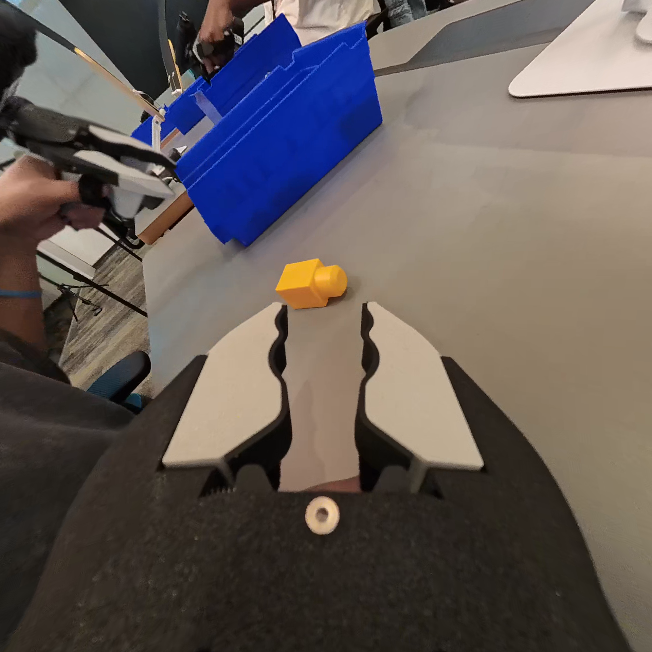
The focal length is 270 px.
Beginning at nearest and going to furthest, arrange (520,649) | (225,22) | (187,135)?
(520,649)
(225,22)
(187,135)

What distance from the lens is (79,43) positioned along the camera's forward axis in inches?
121.67

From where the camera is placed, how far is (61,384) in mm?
259

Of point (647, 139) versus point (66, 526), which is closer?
point (66, 526)

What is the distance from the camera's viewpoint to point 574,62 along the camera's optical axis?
0.250 metres

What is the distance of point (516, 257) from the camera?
0.185m

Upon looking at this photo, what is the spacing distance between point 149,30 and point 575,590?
4.141 m

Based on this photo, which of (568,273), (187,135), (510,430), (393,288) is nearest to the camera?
(510,430)

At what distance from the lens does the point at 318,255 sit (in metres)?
0.299

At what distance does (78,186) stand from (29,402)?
229mm

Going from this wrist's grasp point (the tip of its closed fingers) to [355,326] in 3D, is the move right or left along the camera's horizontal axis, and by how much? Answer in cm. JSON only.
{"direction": "right", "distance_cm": 2.5}

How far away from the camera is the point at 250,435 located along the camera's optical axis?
6.7 centimetres

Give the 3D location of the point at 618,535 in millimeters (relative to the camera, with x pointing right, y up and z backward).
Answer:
(112, -80, -105)

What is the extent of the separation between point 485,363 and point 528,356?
0.071ft

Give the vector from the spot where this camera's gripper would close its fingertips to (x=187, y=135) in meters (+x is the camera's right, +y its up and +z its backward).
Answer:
(-0.601, 0.818, -1.046)

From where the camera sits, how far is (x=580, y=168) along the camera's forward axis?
19.6 cm

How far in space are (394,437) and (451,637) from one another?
33mm

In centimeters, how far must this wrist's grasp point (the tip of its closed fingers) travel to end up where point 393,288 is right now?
10.0

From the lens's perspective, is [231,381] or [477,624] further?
[231,381]

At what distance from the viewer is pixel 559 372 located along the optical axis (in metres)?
0.141

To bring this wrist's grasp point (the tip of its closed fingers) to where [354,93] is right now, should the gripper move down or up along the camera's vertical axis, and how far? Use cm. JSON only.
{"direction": "up", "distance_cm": 28.2}

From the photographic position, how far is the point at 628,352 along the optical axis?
131mm

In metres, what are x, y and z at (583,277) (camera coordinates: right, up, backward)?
(0.149, 0.028, -0.158)

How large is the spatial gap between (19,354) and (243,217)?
0.928ft

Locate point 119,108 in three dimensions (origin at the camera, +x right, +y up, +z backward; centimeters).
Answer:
(-257.9, 271.5, -340.9)

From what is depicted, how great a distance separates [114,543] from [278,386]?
4.5 cm

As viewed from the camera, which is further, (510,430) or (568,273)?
(568,273)
